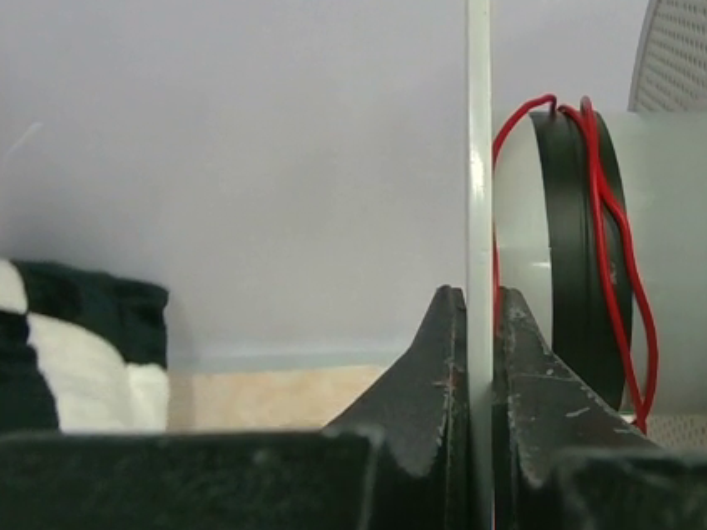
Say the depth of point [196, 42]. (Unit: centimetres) 59.6cm
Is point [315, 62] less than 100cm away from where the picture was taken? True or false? true
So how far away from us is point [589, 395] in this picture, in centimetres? 8.8cm
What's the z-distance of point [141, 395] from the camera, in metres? 0.650m
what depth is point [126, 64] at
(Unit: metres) 0.598m
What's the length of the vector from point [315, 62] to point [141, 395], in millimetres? 315mm
